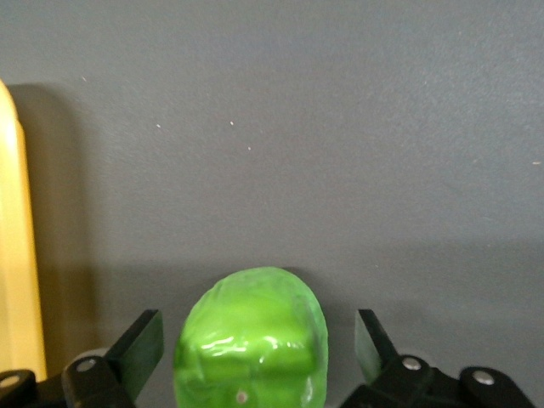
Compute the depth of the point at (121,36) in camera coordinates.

The camera is separated from the point at (121,36) by 18.9 cm.

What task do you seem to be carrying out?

grasping or releasing an object

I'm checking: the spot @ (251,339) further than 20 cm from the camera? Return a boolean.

false

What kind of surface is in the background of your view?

a plain grey surface

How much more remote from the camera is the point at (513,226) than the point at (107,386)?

Subtracting the depth of the point at (107,386) from that of the point at (513,226) gives 8.0 cm.

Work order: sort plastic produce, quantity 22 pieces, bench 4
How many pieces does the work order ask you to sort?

22 pieces

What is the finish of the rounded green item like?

It is glossy, with bright reflections on it.

